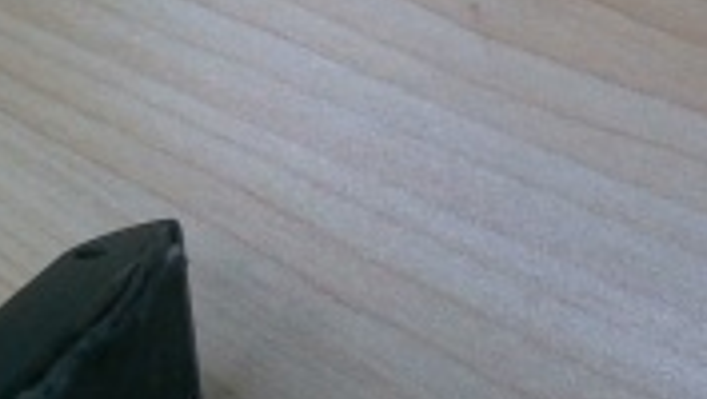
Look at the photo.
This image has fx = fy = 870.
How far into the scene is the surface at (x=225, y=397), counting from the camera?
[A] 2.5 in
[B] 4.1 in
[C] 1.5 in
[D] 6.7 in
B

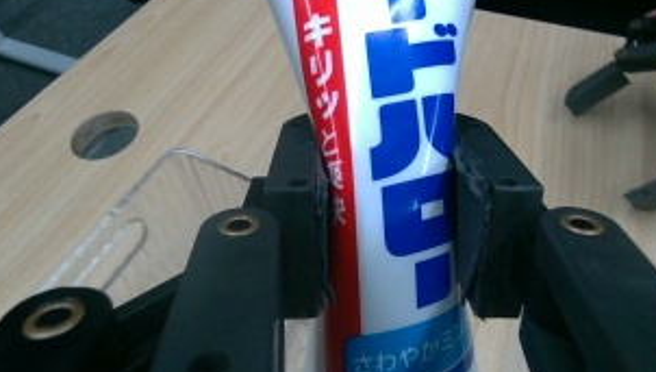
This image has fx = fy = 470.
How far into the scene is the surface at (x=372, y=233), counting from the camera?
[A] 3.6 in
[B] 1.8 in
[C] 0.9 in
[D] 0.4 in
A

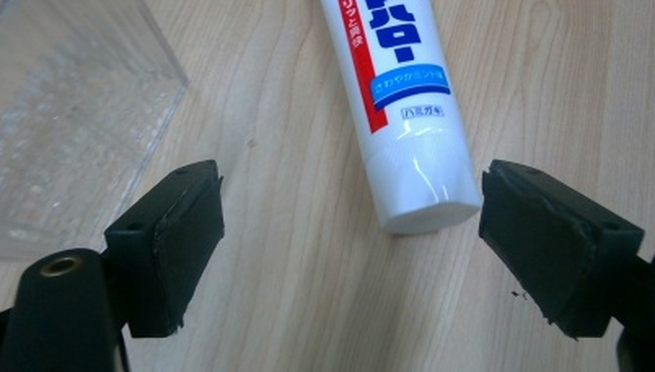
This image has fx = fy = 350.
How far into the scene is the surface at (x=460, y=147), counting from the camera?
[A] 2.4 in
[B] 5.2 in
B

